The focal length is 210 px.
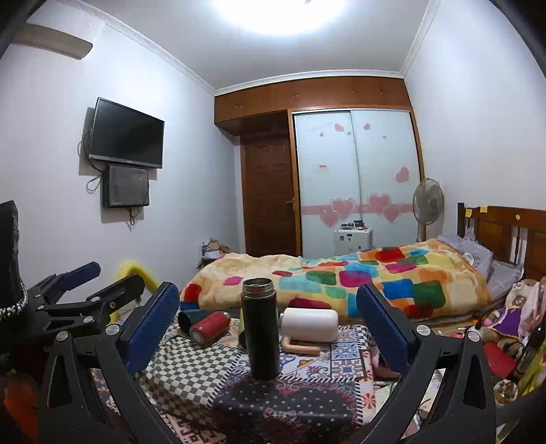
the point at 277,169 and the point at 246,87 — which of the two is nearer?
the point at 246,87

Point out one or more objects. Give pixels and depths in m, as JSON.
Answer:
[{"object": "white mug", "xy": [309, 324], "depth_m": 0.447}]

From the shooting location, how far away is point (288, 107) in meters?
2.250

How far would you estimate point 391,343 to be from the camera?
0.074m

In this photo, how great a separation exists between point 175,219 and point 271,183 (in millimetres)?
1635

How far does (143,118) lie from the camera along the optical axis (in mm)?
1298

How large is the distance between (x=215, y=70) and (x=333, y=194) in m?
2.020

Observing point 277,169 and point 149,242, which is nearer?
point 149,242

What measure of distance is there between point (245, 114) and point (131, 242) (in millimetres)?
2030

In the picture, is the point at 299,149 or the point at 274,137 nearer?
the point at 299,149

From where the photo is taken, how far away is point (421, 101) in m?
1.516

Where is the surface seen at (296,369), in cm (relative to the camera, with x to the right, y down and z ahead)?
(6.1, 29.7, 36.6)

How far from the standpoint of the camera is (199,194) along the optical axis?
228.0 centimetres

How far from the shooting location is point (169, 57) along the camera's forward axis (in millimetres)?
1455

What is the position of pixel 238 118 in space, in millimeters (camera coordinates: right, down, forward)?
(-367, -1395, 2461)

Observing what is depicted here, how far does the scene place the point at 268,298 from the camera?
33.5cm

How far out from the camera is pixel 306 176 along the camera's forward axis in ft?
7.656

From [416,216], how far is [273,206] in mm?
2007
